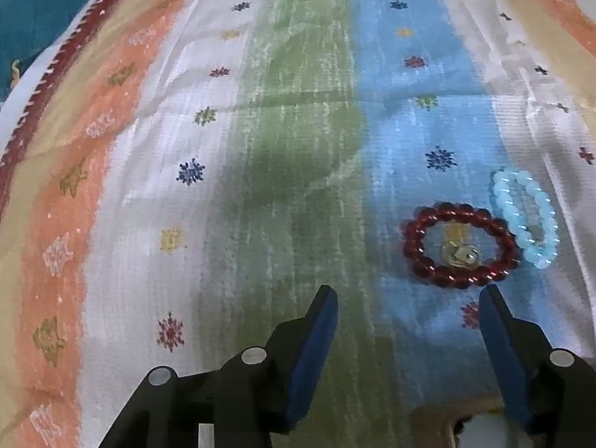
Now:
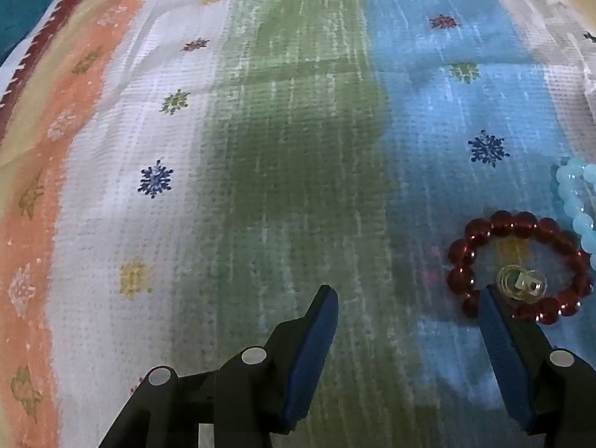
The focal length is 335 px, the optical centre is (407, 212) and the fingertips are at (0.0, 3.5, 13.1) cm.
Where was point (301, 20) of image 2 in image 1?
[303, 58]
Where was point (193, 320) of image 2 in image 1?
[218, 267]
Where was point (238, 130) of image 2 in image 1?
[255, 140]
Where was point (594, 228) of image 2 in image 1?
[519, 216]
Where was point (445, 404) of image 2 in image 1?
[398, 337]
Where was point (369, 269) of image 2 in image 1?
[348, 240]
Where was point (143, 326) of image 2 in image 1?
[178, 272]
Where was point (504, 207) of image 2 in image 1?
[450, 200]
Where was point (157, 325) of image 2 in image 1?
[189, 270]
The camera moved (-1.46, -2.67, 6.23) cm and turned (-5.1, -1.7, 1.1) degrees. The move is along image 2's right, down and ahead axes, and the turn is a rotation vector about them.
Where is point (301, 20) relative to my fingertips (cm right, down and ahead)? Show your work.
Same point in image 1: (303, 58)
Lens distortion: too large to triangulate
Depth by eye ~ 20.7 cm
Right of the camera ~ -7.7 cm
Down from the camera ~ -14.0 cm
Offset = (right, down, depth) - fingertips = (-7.7, -14.0, 20.7) - (0.0, 3.5, 13.1) = (-7.7, -17.5, 7.6) cm
Would the fingertips close on that exact spot? no
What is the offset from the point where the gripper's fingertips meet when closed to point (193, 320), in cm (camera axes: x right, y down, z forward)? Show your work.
Same point in image 1: (218, 267)
Lens distortion: too large to triangulate
Depth by eye ~ 12.1 cm
Right of the camera ~ -9.5 cm
Down from the camera ~ 4.8 cm
Offset = (right, down, depth) - fingertips = (-9.5, 4.8, 12.1) - (0.0, 3.5, 13.1) = (-9.5, 1.3, -1.0) cm
Would the fingertips close on that exact spot? no
